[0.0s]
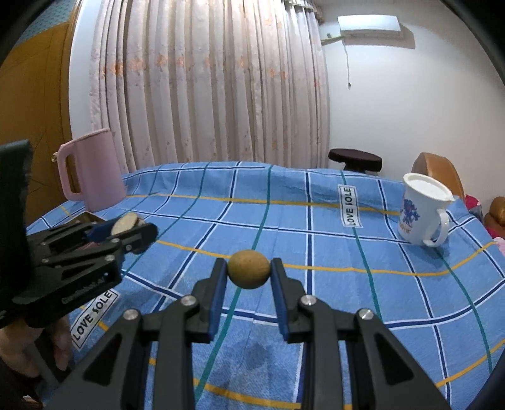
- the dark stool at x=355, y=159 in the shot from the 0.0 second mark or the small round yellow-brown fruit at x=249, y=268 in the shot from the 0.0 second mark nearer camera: the small round yellow-brown fruit
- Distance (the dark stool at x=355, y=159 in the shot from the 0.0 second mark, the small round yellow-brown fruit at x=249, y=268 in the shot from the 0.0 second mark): 200.9 centimeters
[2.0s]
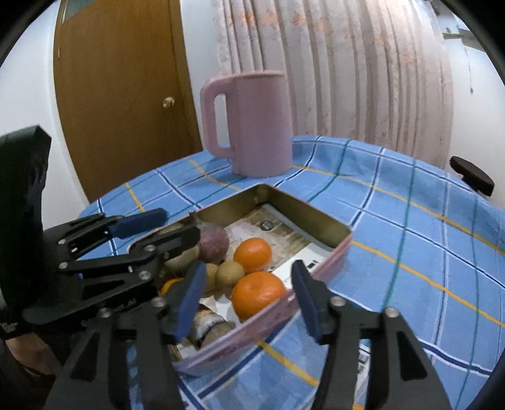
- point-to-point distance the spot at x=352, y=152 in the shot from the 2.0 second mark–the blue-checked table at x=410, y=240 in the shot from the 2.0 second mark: 22.4 centimeters
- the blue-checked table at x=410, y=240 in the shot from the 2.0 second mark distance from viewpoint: 19.3 centimeters
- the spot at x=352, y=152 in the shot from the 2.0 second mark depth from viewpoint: 34.4 centimeters
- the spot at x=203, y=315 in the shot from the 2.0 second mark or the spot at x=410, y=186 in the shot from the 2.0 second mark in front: the spot at x=203, y=315 in the shot from the 2.0 second mark
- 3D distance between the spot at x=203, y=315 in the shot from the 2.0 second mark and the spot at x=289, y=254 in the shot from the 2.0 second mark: 12.3 centimeters
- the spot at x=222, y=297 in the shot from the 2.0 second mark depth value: 17.9 centimeters
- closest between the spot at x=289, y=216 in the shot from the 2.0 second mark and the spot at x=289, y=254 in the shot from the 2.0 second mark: the spot at x=289, y=254 in the shot from the 2.0 second mark
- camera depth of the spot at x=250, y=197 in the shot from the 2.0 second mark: 27.0 centimeters
